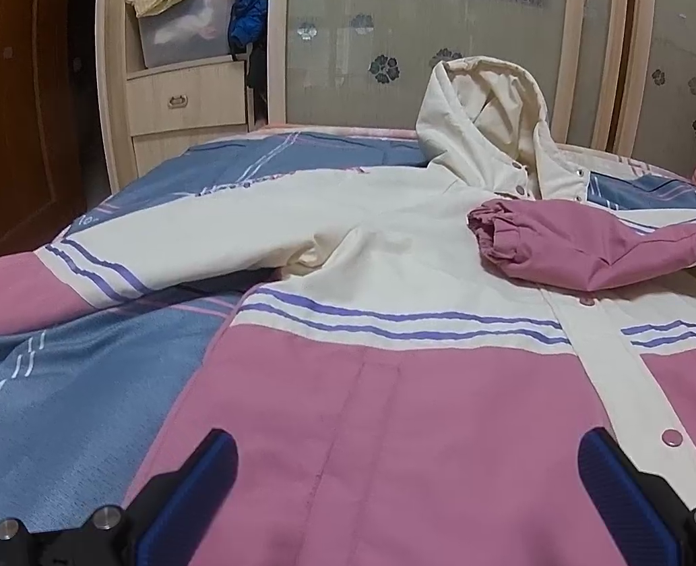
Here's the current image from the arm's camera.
For this image, determine the depth of point (x=136, y=328). Give it in centimetres. 29.1 centimeters
For this image, determine the depth of point (x=573, y=112). Give it in centimetres. 98.8 centimeters
For this image, determine the depth of point (x=566, y=556). Give it in centimetres. 13.2 centimeters
For this image, determine the depth of point (x=687, y=368). Give it in centimetres. 23.3 centimeters
For this image, determine the depth of point (x=473, y=458). Give it in centimetres. 18.4 centimeters
